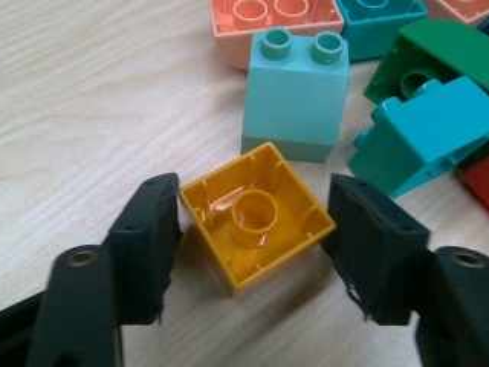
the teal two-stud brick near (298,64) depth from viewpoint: 104 mm
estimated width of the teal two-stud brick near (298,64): 31 mm
